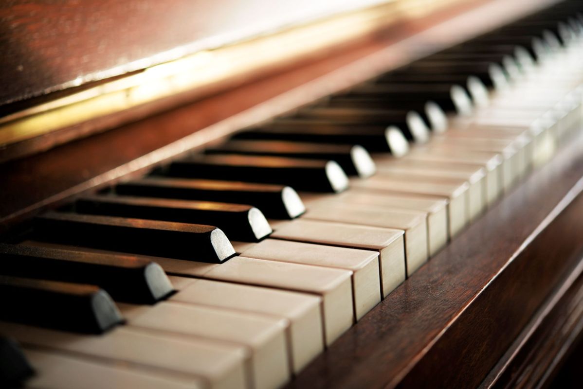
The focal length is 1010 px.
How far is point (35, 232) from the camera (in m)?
0.487
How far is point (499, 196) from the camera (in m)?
0.581
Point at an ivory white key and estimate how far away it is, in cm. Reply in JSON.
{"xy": [249, 301], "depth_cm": 40.1}
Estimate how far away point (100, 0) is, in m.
0.519
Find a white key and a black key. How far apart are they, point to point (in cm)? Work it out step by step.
White key: at (282, 279), depth ≈ 41.8 cm
Black key: at (136, 236), depth ≈ 46.1 cm
Gap in the image plane ≈ 6.9 cm
Depth gap = 46.1 - 41.8 = 4.3 cm
Straight-line distance = √(gap in the image plane² + depth gap²) = √(6.9² + 4.3²) = 8.1 cm
